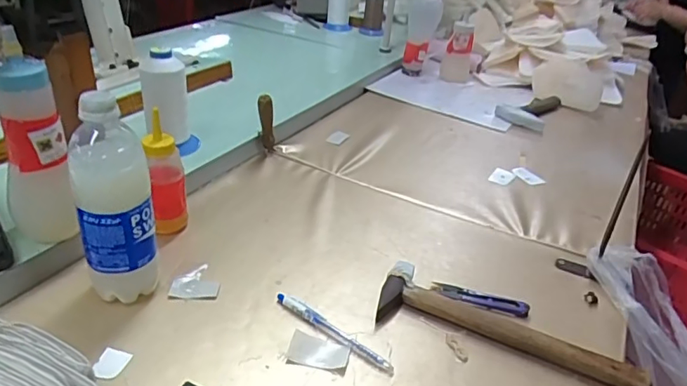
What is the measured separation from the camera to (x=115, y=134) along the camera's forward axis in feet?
1.450

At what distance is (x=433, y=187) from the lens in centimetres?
75.6

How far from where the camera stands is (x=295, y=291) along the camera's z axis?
21.37 inches

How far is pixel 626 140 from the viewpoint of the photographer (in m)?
0.985

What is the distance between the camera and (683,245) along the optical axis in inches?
50.94

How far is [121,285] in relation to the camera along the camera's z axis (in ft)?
1.666

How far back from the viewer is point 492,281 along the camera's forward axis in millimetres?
597

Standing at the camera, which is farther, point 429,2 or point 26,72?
point 429,2

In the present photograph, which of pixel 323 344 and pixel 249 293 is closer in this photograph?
pixel 323 344

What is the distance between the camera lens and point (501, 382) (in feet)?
1.548

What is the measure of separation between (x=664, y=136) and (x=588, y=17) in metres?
0.395

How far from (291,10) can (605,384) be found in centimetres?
125.3

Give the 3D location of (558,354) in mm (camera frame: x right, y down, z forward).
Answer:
(199, 149, 485)

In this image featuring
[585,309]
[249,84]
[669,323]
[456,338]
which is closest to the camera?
[456,338]

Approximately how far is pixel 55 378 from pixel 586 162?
81.9cm

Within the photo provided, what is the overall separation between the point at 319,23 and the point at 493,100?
532 mm

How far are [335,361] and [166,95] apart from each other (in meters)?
0.425

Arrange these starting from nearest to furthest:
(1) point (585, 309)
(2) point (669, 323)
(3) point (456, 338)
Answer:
(3) point (456, 338) < (1) point (585, 309) < (2) point (669, 323)

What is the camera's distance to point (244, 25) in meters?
1.345

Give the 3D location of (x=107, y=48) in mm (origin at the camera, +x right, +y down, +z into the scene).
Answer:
(-401, -245, 891)

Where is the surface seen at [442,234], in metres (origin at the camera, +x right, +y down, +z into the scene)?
(0.125, 0.053, 0.660)

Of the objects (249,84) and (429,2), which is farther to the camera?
(249,84)

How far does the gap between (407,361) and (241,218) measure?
0.280 metres
